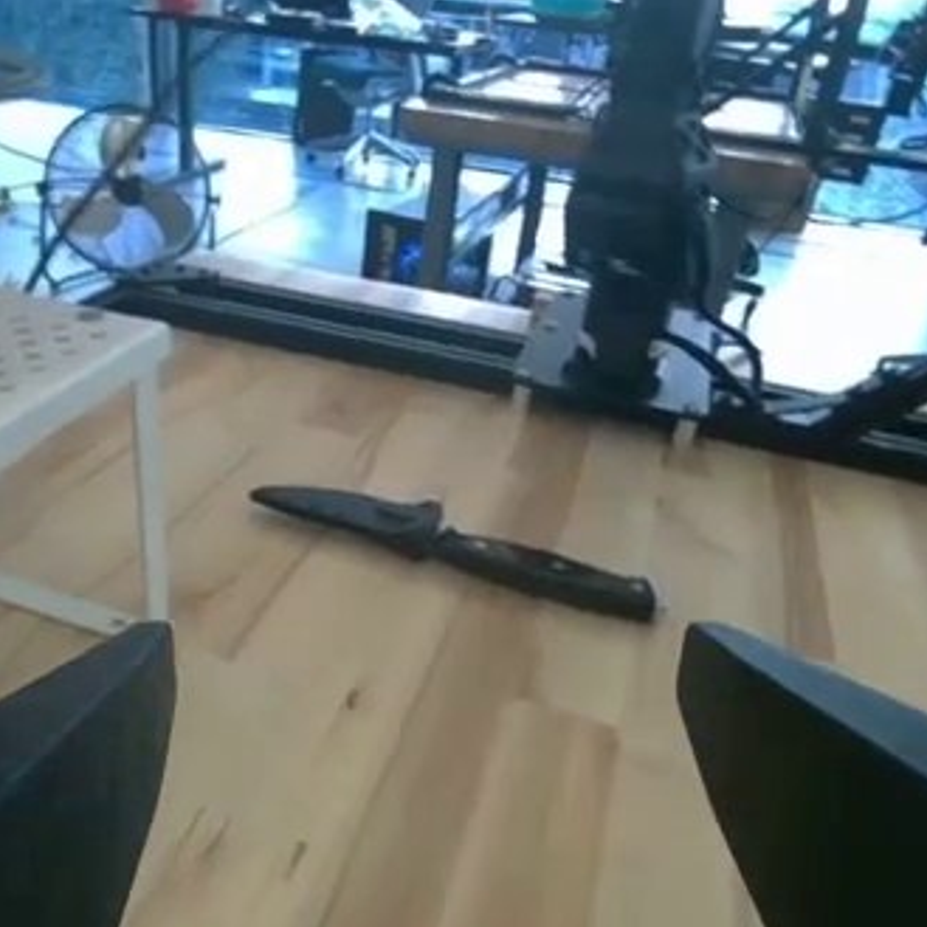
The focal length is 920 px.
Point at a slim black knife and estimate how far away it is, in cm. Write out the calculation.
Location: (401, 525)
Edges: (282, 487), (657, 601)
Span in the image = sqrt((657 - 282)^2 + (601 - 487)^2) = 392 px
Actual span ≈ 19.2 cm
Depth = focal length * actual span / span in the image = 920 * 19.2 / 392 = 45.1 cm
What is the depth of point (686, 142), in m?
0.515
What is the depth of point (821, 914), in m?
0.080
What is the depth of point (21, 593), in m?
0.399
